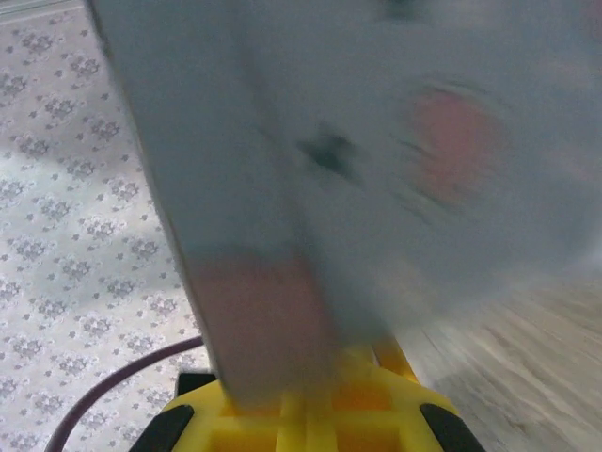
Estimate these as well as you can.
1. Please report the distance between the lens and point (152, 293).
approximately 70.1 cm
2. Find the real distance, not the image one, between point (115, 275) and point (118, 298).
approximately 4.6 cm
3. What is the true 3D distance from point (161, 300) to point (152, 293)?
approximately 2.2 cm
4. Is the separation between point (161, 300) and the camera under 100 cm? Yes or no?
yes
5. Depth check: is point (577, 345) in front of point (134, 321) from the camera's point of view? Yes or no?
yes
